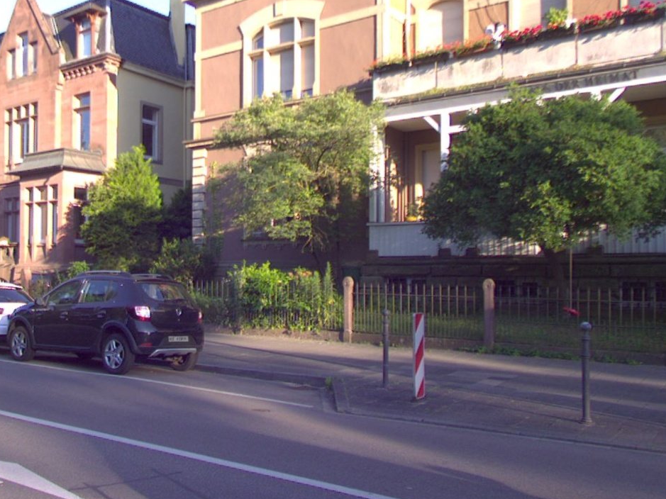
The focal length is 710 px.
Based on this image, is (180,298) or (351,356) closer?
(180,298)

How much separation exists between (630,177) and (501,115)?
9.89 feet

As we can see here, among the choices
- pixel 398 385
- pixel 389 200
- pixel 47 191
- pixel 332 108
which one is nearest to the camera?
pixel 398 385

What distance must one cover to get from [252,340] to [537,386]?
23.0 feet

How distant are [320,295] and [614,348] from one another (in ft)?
18.2

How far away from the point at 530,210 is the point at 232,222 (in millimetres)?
11027

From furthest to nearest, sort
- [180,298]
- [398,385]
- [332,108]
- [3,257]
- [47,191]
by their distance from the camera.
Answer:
[3,257]
[47,191]
[332,108]
[180,298]
[398,385]

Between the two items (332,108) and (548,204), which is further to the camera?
(332,108)

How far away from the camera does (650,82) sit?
16.7m

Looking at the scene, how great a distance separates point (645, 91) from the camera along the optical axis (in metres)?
17.7

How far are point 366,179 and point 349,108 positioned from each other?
2.03 m

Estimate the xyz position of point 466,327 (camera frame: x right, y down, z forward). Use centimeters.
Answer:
(259, 153, 1506)

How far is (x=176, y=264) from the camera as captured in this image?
2171 cm

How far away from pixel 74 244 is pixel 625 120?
19.6m

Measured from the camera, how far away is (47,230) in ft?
85.8

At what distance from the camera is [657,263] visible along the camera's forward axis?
16.3m

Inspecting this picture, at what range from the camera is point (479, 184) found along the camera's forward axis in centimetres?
1476

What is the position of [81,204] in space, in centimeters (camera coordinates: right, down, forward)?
(-983, -175, 2666)

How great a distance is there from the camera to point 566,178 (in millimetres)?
13233

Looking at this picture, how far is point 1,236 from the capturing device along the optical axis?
30.5m

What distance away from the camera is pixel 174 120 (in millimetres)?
31471

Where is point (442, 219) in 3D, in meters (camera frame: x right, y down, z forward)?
(2.18, -0.60, 15.46)

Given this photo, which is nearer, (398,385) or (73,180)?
(398,385)
